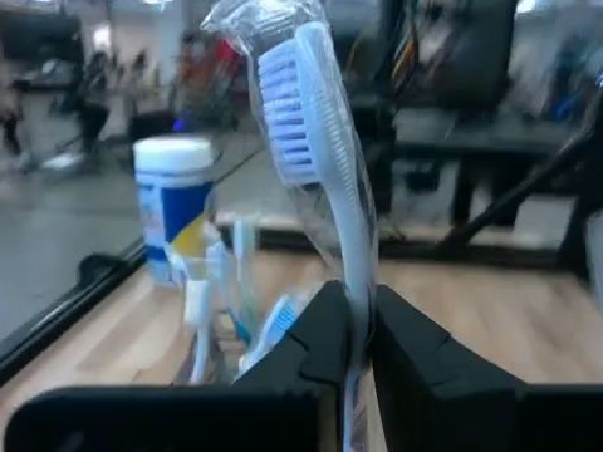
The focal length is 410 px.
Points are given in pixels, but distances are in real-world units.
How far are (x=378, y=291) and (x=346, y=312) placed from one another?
0.051 feet

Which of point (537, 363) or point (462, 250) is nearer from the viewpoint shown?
point (537, 363)

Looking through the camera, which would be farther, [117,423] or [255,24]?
[255,24]

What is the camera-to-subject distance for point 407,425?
6.7cm

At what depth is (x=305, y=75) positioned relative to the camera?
0.089 metres

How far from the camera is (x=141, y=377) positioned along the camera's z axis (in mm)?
399

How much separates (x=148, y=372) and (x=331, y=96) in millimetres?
392

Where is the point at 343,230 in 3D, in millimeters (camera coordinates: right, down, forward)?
(10, 1, 93)

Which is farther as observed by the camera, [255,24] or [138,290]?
[138,290]

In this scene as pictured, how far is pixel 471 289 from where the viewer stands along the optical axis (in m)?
0.569

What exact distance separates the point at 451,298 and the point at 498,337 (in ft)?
0.294

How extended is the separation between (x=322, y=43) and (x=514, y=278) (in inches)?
24.33

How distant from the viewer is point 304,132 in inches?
3.57

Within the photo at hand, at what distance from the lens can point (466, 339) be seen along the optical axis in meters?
0.462

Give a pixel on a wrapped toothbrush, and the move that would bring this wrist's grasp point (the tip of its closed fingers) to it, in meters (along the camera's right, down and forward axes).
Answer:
(312, 139), offset (-0.012, -0.039, -0.018)

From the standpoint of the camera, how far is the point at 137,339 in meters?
0.452

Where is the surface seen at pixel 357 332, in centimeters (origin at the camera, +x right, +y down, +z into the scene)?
(1.3, 2.4, 9.0)

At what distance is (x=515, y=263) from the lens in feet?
2.093
